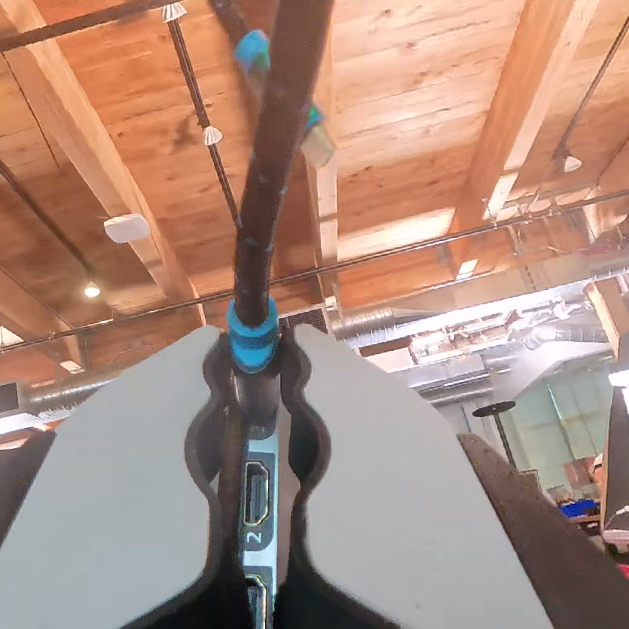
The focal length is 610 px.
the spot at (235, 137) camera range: 3.84 m.
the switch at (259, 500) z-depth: 0.14 m.
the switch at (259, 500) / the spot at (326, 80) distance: 3.17 m.
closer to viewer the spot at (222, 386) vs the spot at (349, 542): The spot at (349, 542).
